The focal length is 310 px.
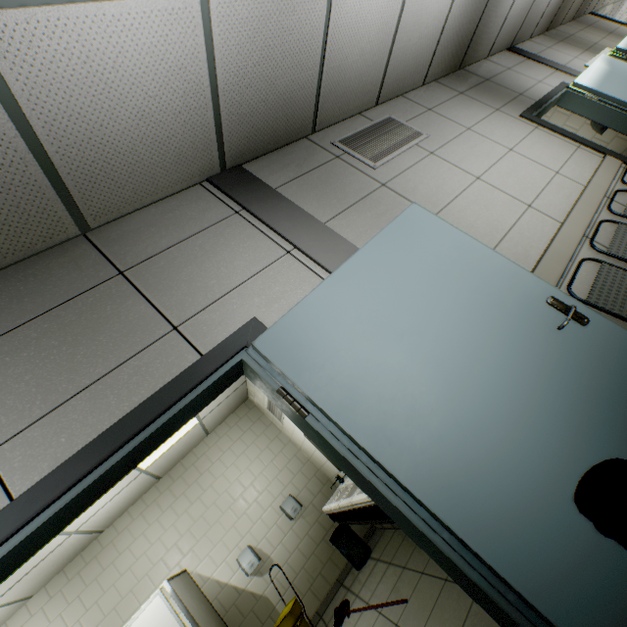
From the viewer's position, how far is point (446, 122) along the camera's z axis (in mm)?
3344

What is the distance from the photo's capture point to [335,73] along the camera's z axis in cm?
256

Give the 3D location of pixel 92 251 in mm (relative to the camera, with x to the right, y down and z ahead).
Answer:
(-1256, -354, 1782)

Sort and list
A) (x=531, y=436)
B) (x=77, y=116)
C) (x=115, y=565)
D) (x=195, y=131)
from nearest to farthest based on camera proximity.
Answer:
(x=531, y=436) → (x=77, y=116) → (x=195, y=131) → (x=115, y=565)

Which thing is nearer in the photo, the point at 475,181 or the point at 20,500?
the point at 20,500

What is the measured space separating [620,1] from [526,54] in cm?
1068

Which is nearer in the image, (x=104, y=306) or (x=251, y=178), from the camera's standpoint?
(x=104, y=306)

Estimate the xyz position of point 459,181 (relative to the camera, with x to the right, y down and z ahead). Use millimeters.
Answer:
(1271, -1144, 2721)

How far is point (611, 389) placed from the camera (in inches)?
59.1

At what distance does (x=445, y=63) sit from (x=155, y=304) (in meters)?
4.50

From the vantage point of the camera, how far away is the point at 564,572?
1.12m

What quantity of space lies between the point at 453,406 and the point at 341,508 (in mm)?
2963

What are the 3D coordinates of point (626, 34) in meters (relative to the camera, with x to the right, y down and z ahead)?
(7.27, -6.47, 7.28)

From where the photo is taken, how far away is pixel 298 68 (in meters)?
2.25

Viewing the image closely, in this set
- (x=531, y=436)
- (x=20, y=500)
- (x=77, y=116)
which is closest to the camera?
(x=20, y=500)

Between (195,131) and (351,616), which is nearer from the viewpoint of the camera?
(195,131)

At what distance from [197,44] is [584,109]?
216 inches

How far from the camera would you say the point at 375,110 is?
129 inches

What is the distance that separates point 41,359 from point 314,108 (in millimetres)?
2613

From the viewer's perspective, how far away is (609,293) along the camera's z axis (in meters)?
2.04

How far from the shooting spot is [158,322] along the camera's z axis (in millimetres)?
1587

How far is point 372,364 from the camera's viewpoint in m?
1.47

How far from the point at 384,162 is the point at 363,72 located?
0.89 metres
